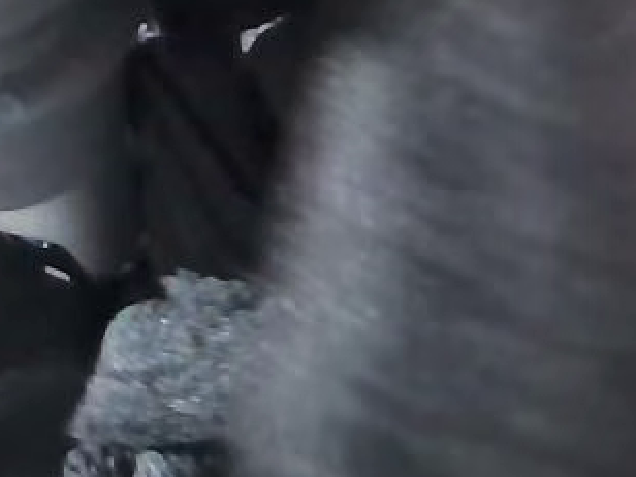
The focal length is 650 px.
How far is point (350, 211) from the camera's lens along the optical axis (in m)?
0.054

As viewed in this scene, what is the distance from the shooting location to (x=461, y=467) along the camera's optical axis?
0.154 ft

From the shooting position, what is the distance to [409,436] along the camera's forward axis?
4.8 centimetres

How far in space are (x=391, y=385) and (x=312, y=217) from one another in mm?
14

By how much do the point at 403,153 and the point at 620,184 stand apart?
0.049ft

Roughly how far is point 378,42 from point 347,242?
0.016m

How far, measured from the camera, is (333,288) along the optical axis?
0.053m

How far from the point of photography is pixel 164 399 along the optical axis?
58 mm

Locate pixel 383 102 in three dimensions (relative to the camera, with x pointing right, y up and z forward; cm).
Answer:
(0.5, 1.1, 5.3)

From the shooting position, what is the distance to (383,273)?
5.3cm

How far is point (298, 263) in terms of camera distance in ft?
0.180

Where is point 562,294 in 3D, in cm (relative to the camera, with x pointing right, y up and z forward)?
(1.7, -0.4, 4.9)

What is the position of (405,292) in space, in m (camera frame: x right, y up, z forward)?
(0.006, -0.004, 0.052)

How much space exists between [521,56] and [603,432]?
0.026 metres

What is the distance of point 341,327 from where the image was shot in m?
0.052

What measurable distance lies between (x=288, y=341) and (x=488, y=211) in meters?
0.018

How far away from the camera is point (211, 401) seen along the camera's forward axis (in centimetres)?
5.6
